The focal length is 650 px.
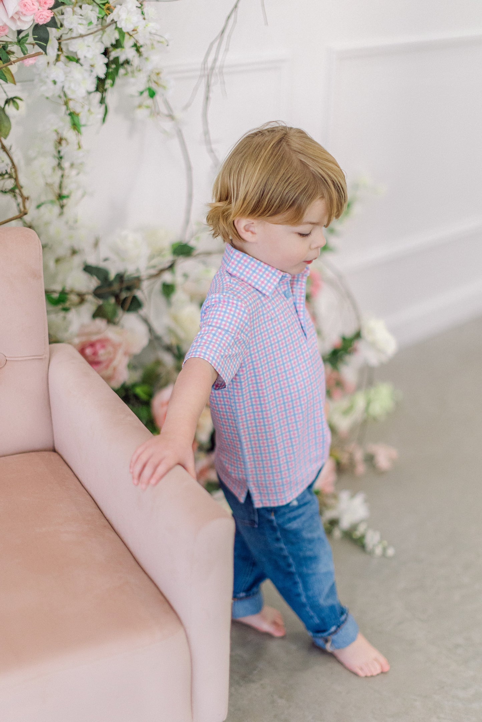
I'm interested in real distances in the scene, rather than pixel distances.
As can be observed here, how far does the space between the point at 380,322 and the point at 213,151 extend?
2.18ft

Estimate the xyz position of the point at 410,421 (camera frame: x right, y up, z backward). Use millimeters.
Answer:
(575, -207, -2215)

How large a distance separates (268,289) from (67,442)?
0.45 meters

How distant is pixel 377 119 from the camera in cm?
217

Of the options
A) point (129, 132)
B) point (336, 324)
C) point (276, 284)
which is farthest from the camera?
point (336, 324)

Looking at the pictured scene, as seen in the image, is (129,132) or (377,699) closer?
(377,699)

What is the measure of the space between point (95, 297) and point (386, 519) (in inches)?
38.1

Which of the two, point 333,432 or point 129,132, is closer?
point 129,132

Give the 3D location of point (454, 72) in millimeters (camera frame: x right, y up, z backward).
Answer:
(771, 1044, -2355)

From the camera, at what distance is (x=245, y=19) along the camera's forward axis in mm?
1648

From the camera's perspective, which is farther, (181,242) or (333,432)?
(333,432)

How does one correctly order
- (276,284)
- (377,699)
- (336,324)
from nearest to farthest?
(276,284) → (377,699) → (336,324)

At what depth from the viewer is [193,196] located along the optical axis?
175cm

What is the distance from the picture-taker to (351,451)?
6.59ft

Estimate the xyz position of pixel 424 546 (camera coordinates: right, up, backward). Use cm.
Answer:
(47, -48, -167)

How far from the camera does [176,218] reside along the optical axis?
1.73 m

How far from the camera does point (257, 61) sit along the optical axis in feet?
5.59

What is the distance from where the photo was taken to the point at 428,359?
2.60 m

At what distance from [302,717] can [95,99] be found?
1.34m

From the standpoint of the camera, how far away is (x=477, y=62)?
242 centimetres

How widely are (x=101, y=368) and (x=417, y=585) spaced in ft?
2.95

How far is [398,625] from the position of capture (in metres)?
1.44

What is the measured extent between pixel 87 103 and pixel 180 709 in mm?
1163
